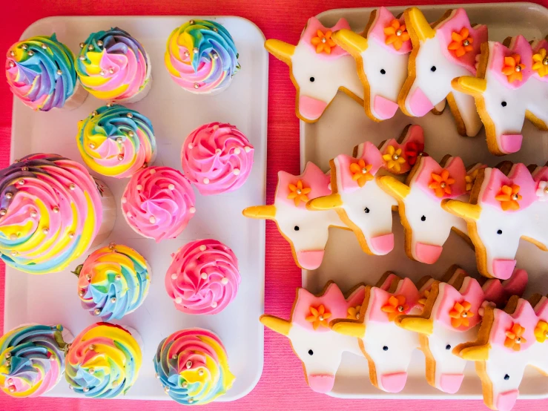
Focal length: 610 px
How far is the pink frosted cupcake at (158, 202) located from the surface at (202, 83)? I need it in inches. Roughly is fine. Answer in JSON.
Answer: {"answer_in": 5}
Guess how far the rainbow frosted cupcake at (44, 74) is from the lens. I need it in inches. Roughly is fine. Answer in JSON.
Answer: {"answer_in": 21}
How far away does the surface at (349, 82) sit from the point where this was shot? I need it in inches. Roughly is fine. Answer in JSON.
Answer: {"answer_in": 22}
Camera distance of the pink frosted cupcake at (158, 202)? I need it in inches. Roughly is fine. Answer in JSON.
Answer: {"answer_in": 21}
Quick check: how far is the rainbow frosted cupcake at (44, 74) from the white serving tray at (205, 221)? I need it in inches. Roughly is fine. Answer in JSON.
Answer: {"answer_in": 8}
I'd like to know the distance between the surface at (398, 194) and the surface at (117, 253). I need it in inches. Roughly is fine. Answer in JSON.
Answer: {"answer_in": 10}
